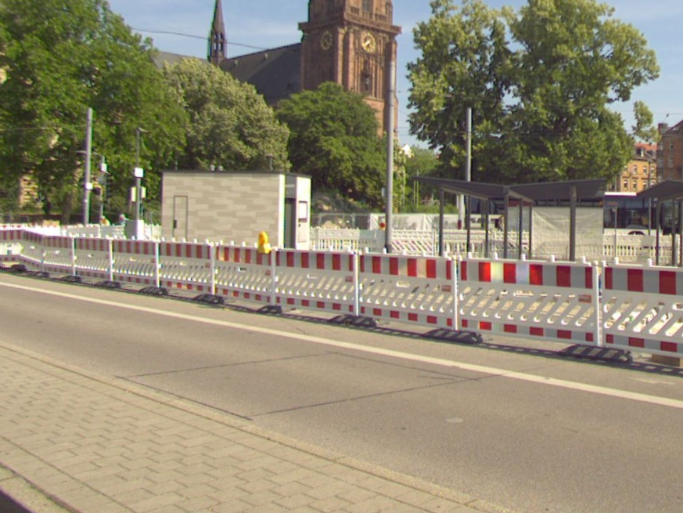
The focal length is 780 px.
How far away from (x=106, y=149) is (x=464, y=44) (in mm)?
30813

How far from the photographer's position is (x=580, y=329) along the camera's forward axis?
10.9 meters

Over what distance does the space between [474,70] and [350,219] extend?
639 inches

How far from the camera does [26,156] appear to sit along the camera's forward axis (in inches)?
2563

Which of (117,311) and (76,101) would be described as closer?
(117,311)

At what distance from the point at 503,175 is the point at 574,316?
189 feet

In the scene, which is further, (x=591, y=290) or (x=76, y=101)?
(x=76, y=101)

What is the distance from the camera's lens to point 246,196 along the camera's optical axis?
24198 mm

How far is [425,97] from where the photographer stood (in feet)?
212

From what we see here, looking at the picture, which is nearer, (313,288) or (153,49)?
(313,288)

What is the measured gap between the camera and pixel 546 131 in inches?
2467

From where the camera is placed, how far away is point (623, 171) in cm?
6001

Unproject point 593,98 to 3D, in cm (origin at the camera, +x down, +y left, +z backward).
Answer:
(-1243, -2044, -6050)

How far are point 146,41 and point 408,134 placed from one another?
24.7 m

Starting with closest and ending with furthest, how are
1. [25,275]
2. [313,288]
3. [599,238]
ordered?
[313,288], [25,275], [599,238]

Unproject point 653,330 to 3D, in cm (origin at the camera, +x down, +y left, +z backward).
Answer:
(104, -442, -1060)

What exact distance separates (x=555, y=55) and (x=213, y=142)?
33.7m

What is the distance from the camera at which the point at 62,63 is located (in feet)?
229

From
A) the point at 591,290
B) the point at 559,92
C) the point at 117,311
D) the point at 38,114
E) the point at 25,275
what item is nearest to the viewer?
the point at 591,290

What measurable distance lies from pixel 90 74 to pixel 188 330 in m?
64.1

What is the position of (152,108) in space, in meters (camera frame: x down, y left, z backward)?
(-13.06, 16.53, -74.20)

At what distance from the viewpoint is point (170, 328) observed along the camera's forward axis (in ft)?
38.6

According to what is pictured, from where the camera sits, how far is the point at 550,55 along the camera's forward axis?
2310 inches
